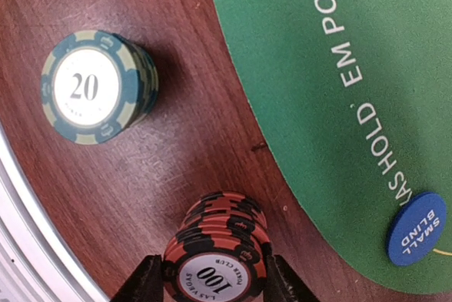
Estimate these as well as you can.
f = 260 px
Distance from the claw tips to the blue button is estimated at 12 cm.
